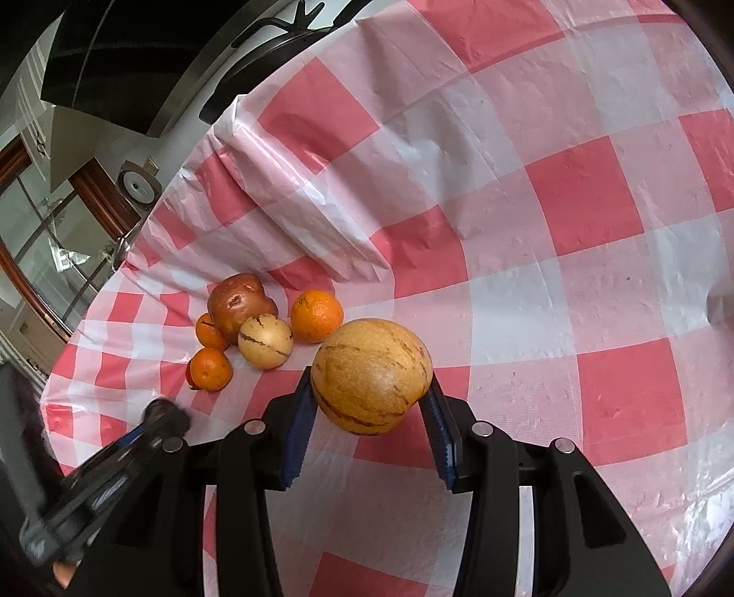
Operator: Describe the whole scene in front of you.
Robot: My black gripper has a round yellow fruit with dark streaks between its fingers, above a table with a red and white checkered cover. Beyond it is a cluster of oranges, a smaller streaked pale fruit and a reddish-brown lumpy item. The view is tilted, with a kitchen-like background and a window or glass door in a wooden frame at the left.
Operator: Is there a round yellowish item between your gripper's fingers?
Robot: Yes, there is.
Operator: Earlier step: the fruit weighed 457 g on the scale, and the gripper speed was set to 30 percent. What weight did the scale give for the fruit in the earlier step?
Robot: The scale gave a weight of 457 g.
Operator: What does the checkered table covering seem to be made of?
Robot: It seems to be made of thin, shiny plastic or vinyl.
Operator: Find the real distance, not the image one, between the striped golden fruit at (x=372, y=374) and the point at (x=477, y=127). Roughly is fine.
Robot: about 12 centimeters
Operator: As seen in the photo, which lies farther from the camera: the striped golden fruit at (x=372, y=374) or the point at (x=284, y=134)?
Robot: the point at (x=284, y=134)
